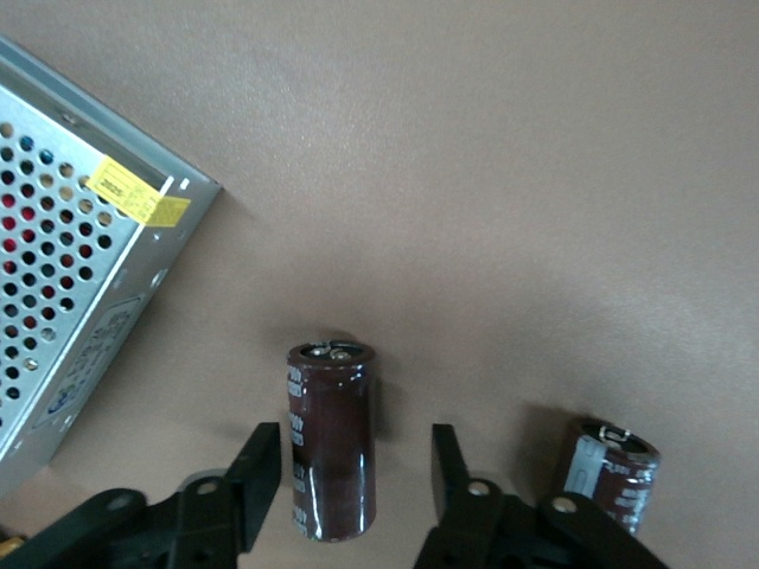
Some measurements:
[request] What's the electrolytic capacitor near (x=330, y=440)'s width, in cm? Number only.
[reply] 3
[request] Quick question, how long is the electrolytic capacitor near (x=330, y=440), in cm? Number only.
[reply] 7
